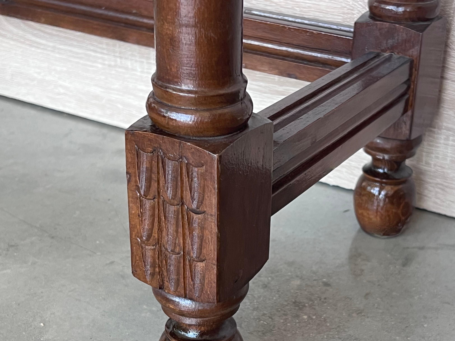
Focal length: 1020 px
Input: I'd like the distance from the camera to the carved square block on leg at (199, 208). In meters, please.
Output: Maybe 0.77 m.
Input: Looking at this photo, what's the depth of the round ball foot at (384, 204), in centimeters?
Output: Somewhere near 114 cm.
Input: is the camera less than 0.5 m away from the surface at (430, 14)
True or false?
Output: False.
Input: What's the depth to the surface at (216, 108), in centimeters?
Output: Close to 74 cm.
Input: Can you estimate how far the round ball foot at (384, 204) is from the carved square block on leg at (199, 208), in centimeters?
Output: About 41 cm.
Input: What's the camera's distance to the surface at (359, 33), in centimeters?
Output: I'd say 110 cm.
